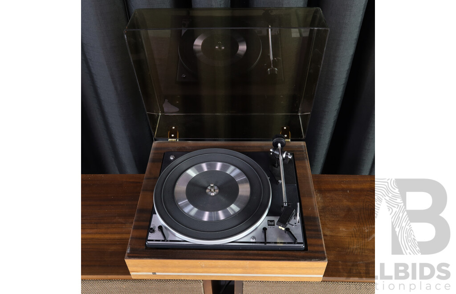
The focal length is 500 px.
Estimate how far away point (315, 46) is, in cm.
116.1
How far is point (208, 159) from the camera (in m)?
1.20
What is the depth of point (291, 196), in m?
1.14
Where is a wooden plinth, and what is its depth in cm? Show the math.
Position in the image: (226, 258)
Edge pixels: (132, 230), (322, 234)
Size in pixels = sqrt((322 - 132)^2 + (234 - 230)^2) = 190 px
Actual size: about 40.5 cm
Depth = focal length * actual size / size in pixels = 500 * 40.5 / 190 = 106.6 cm
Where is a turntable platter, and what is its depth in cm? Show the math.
Position in the image: (212, 196)
Edge pixels: (153, 202), (270, 191)
Size in pixels = sqrt((270 - 153)^2 + (202 - 191)^2) = 118 px
Actual size: about 26.3 cm
Depth = focal length * actual size / size in pixels = 500 * 26.3 / 118 = 111.4 cm
